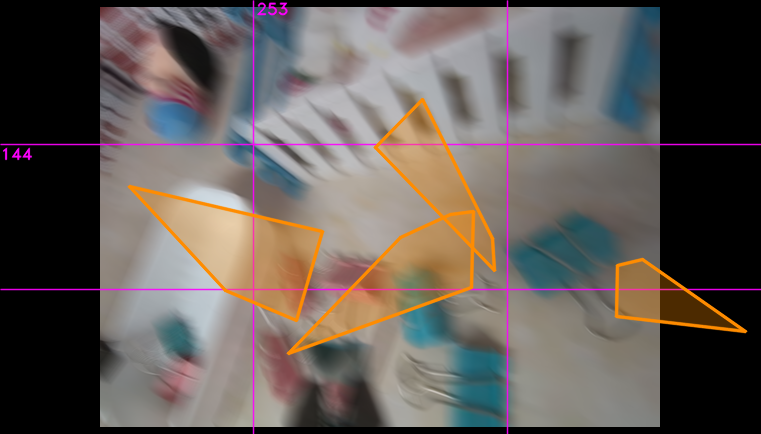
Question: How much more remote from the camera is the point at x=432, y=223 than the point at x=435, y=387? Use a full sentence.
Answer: From the viewpoint, the point at x=432, y=223 is farther than the point at x=435, y=387 by approximately 4.5 centimetres.

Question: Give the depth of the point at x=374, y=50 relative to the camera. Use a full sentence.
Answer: The distance between the lens and the point at x=374, y=50 is 27.3 centimetres.

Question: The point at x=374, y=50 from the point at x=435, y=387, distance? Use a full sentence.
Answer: distance from the point at x=374, y=50 to the point at x=435, y=387 is roughly 25.5 centimetres

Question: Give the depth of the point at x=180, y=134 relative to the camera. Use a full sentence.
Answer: The camera sees the point at x=180, y=134 at a depth of 44.8 centimetres.

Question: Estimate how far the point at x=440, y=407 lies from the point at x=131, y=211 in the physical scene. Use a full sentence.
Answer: The point at x=440, y=407 lies at a distance from the point at x=131, y=211 of about 59.2 centimetres.

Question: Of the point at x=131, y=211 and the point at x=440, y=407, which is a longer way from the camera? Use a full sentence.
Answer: Between the point at x=131, y=211 and the point at x=440, y=407, the one lying at greater depth is the point at x=131, y=211.

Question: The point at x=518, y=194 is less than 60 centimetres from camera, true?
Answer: yes

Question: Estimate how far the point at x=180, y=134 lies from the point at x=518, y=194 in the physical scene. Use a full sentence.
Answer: The distance separating the point at x=518, y=194 and the point at x=180, y=134 is roughly 46.6 centimetres.

